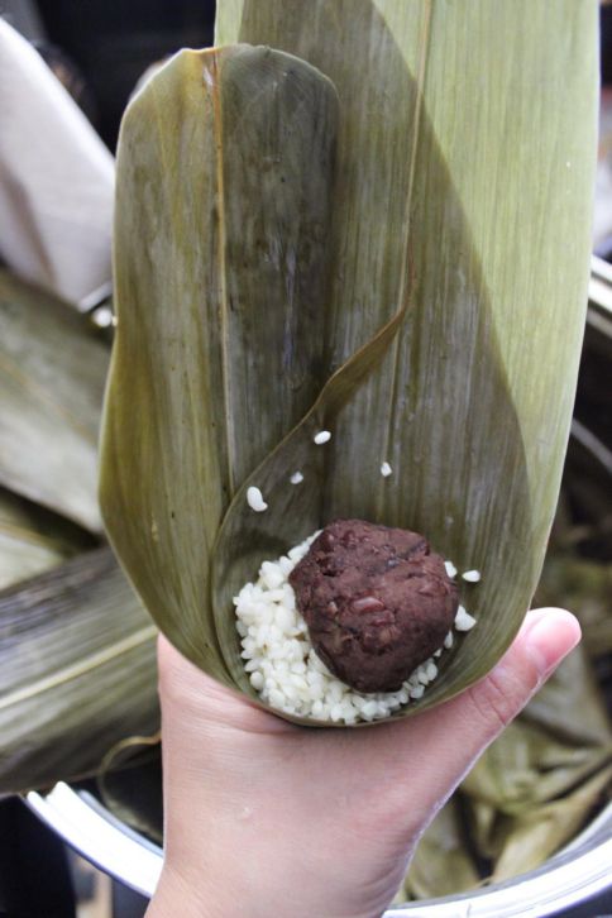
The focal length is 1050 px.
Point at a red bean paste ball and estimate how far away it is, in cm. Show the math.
Pixel: (373, 602)
Edge pixels: (338, 520), (406, 678)
Size in pixels = sqrt((406 - 338)^2 + (678 - 520)^2) = 172 px
Real size: about 4.1 cm
Depth = focal length * real size / size in pixels = 1050 * 4.1 / 172 = 25.0 cm
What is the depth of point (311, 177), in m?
0.27
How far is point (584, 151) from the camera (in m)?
0.25
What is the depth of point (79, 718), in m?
0.30
